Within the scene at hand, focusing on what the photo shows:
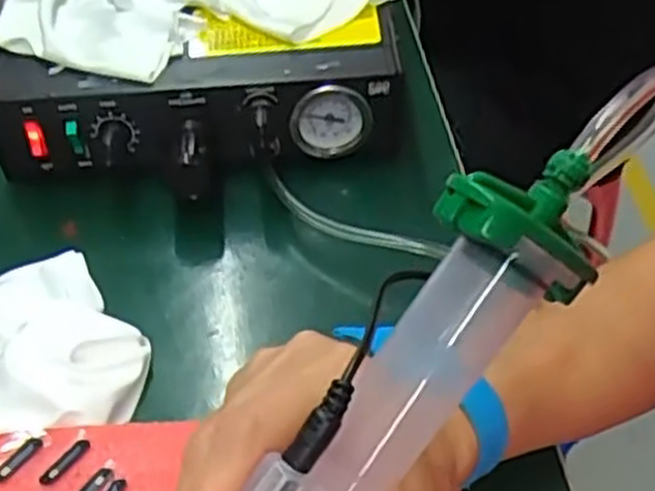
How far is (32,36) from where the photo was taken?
470mm

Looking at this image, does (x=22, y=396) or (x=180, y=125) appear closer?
(x=22, y=396)

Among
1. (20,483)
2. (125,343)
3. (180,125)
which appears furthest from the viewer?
(180,125)

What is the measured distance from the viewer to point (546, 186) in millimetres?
208

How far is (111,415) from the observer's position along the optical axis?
35.7 cm

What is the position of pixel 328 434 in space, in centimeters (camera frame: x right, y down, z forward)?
(0.0, 4.9, 20.4)

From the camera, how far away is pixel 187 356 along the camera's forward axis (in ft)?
1.30

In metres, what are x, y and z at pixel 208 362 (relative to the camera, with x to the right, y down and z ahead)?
(-0.059, 0.058, 0.395)

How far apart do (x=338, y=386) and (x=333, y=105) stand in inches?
11.34

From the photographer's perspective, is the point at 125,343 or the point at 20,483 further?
the point at 125,343

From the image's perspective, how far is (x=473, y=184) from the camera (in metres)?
0.19

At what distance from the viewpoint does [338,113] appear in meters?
0.47

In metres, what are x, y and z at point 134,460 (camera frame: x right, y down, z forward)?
(-0.084, 0.093, 0.338)

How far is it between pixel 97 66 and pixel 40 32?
41 mm

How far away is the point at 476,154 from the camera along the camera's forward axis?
0.83 m

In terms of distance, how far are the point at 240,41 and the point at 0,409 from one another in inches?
9.74

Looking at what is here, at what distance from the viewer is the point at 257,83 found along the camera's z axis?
455mm

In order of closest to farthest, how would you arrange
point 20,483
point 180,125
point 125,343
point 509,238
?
point 509,238, point 20,483, point 125,343, point 180,125

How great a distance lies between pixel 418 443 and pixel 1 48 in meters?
0.38

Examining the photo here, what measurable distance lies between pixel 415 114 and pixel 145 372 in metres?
0.22

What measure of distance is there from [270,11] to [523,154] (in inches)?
16.33

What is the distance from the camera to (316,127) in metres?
0.48
